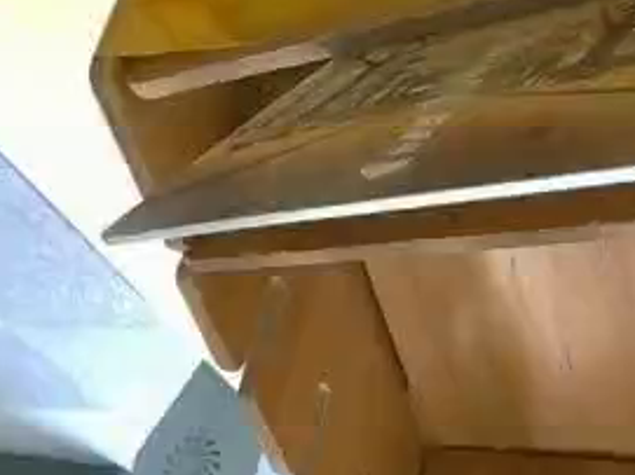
Is it the spot at pixel (64,36) or the spot at pixel (190,471) that's closer to the camera?
The spot at pixel (64,36).
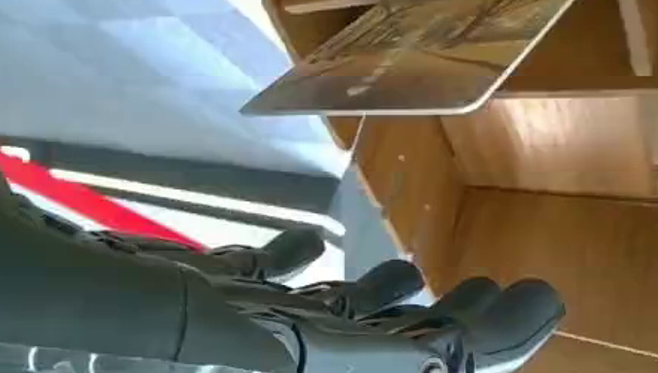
Is it the card at (424,48) or the spot at pixel (139,30) that's closer to the camera?
The card at (424,48).
